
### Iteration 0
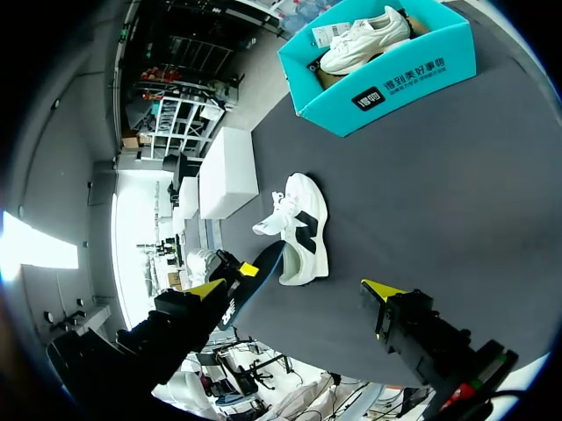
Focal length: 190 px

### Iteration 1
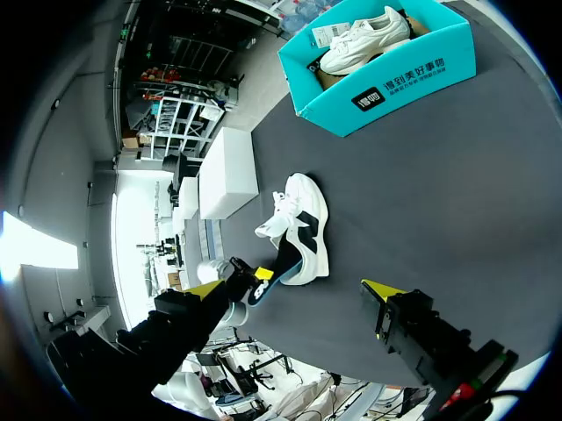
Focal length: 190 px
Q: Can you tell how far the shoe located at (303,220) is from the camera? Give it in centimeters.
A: 44.4 cm
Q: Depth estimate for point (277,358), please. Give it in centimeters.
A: 164.5 cm
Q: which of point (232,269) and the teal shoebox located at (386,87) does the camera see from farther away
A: point (232,269)
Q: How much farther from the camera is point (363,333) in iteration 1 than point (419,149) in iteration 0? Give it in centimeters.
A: 8.5 cm
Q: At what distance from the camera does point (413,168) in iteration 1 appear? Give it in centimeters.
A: 30.0 cm
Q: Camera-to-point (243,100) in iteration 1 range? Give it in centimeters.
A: 256.8 cm
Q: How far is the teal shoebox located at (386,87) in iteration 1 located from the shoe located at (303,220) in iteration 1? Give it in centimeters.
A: 34.8 cm
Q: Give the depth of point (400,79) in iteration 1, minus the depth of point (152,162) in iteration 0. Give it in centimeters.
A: -346.6 cm
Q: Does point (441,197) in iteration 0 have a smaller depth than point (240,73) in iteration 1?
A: yes
